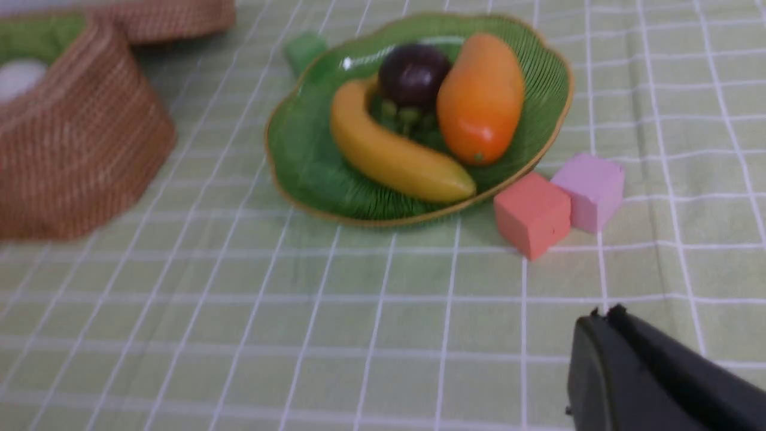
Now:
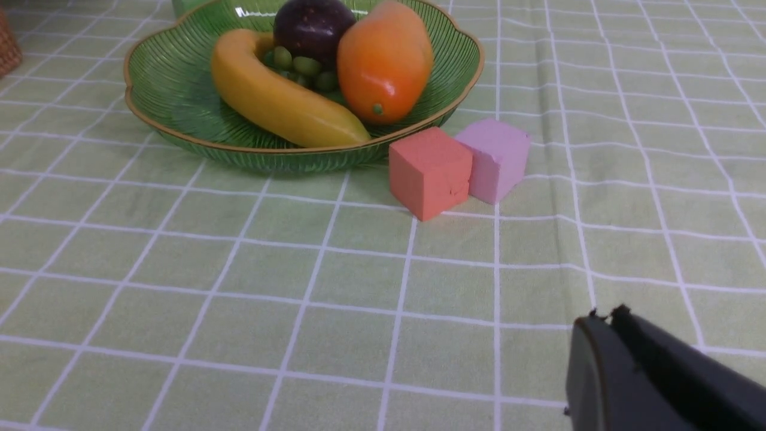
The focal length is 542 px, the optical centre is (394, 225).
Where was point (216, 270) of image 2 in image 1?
[369, 328]
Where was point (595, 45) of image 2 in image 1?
[688, 23]
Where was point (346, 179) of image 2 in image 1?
[458, 224]
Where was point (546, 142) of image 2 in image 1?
[642, 157]
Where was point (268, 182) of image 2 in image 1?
[394, 236]
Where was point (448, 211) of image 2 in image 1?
[554, 246]
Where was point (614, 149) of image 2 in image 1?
[713, 155]
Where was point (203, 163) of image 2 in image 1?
[340, 224]
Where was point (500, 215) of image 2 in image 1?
[603, 246]
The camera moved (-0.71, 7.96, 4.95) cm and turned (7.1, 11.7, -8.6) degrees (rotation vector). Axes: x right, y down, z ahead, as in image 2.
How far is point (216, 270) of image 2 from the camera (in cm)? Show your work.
Match in image 1: (369, 328)
Lens distortion: small
With the camera's turn undone = (369, 328) rotated by (-7.1, -11.7, 8.6) degrees = (231, 391)
Parallax in y = 391 − 270 = 121 px
Pixels from centre = 391 − 225 = 166 px
Depth = (focal length × move down − pixels from centre × move ahead) ÷ parallax = (542 × 7.96 − 166 × 4.95) ÷ 121 = (4314.32 − 821.7) ÷ 121 = 3492.62 ÷ 121 = 28.9 cm
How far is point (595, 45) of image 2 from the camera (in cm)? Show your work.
Match in image 1: (688, 23)
Lens distortion: small
With the camera's turn undone = (688, 23) rotated by (-7.1, -11.7, 8.6) degrees = (569, 143)
Parallax in y = 143 − 45 = 98 px
Pixels from centre = 143 − 225 = -82 px
Depth = (focal length × move down − pixels from centre × move ahead) ÷ parallax = (542 × 7.96 − (-82) × 4.95) ÷ 98 = (4314.32 − (-405.9)) ÷ 98 = 4720.22 ÷ 98 = 48.2 cm
